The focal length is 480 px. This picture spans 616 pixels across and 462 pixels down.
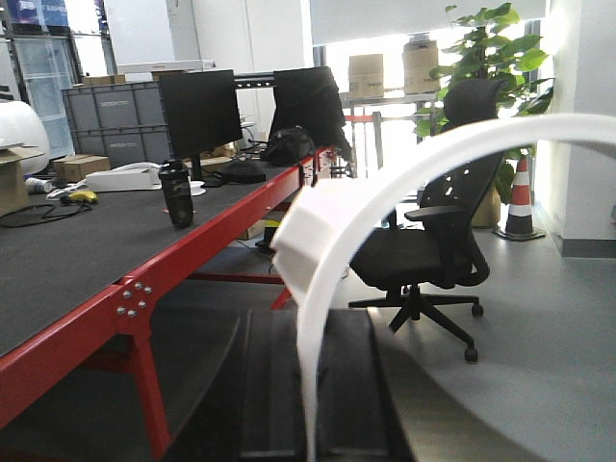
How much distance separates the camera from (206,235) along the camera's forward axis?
1.419 meters

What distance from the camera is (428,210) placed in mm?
1754

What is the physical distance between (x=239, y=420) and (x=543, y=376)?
6.445 feet

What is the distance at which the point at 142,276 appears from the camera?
1152mm

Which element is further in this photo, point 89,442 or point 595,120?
point 89,442

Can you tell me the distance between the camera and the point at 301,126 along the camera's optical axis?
2.471 meters

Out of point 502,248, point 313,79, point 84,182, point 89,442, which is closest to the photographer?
point 89,442

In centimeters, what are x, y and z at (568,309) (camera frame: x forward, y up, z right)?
(215.8, -42.3, 116.6)

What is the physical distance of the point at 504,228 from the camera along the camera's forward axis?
309.2 cm

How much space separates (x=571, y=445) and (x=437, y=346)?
61.1 cm

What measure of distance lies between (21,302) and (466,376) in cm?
147.9

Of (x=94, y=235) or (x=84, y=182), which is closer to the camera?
(x=94, y=235)

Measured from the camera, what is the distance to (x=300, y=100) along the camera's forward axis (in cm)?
242.4

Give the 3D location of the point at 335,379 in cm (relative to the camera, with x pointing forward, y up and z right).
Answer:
(8.7, -3.0, 0.5)

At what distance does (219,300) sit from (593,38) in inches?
88.15

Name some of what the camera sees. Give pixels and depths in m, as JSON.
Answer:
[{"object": "white curved pipe", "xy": [385, 192], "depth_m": 0.087}]

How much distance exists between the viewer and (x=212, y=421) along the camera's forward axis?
0.259 feet

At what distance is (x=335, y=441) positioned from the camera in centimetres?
7.6
